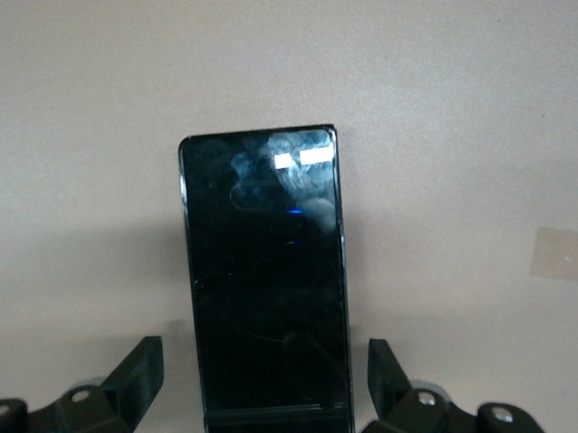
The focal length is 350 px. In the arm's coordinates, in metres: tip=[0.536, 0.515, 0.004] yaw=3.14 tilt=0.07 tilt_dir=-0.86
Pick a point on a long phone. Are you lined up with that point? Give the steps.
Long phone: at (264, 280)
Where the gripper would land: (268, 344)
Error right in the picture ≈ -0.001 m
Error up in the picture ≈ 0.033 m
Picture right, in the arm's axes = (cos(yaw), sin(yaw)) = (cos(3.14), sin(3.14)) = (-1.000, 0.002)
Picture up, in the arm's axes = (-sin(yaw), cos(yaw)) = (-0.002, -1.000)
Move = error right × picture right + error up × picture up = -0.001 × (-1.000, 0.002) + 0.033 × (-0.002, -1.000) = (0.001, -0.033) m
New position = tip + move = (0.536, 0.515) + (0.001, -0.033) = (0.537, 0.482) m
Distance to move = √(0.001² + (-0.033)²) = 0.033 m
Lined up (within 0.02 m)? 0.033 ≥ 0.02, so no
